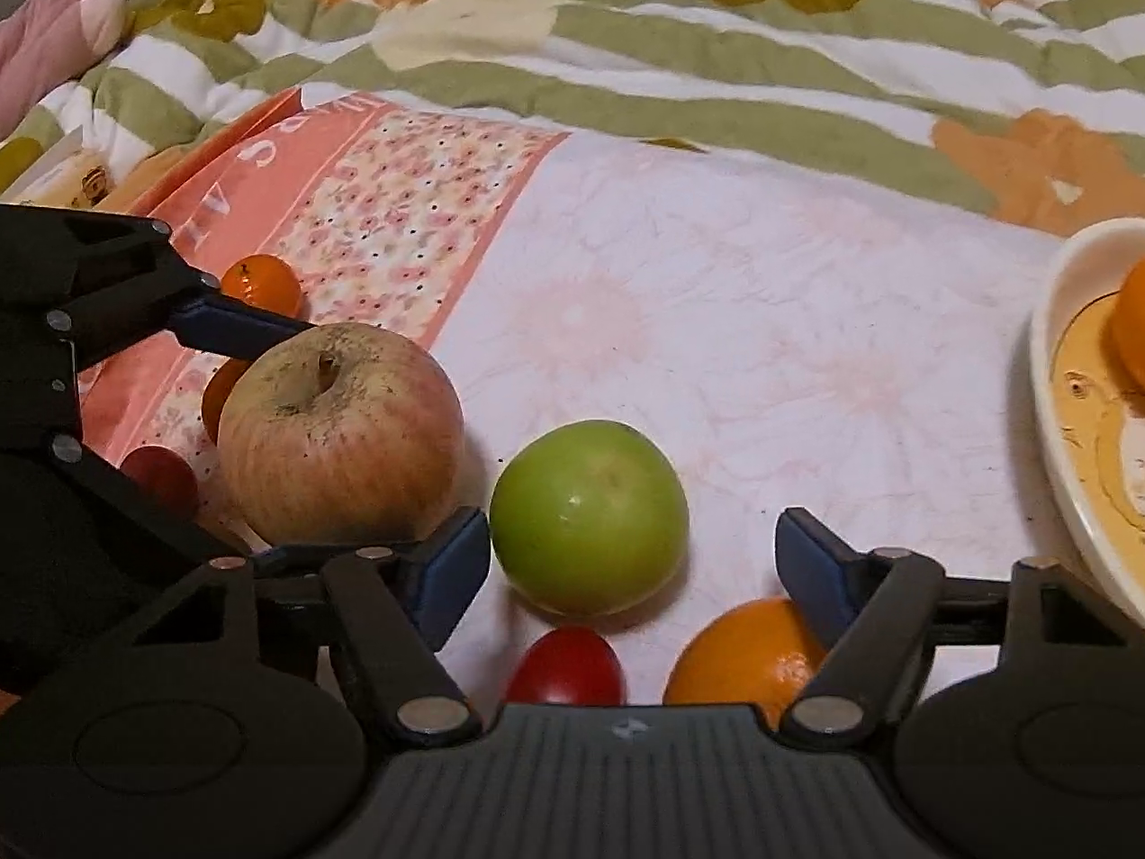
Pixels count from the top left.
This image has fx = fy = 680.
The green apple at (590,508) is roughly 5.1 cm across.
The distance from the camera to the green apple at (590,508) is 15.8 cm.
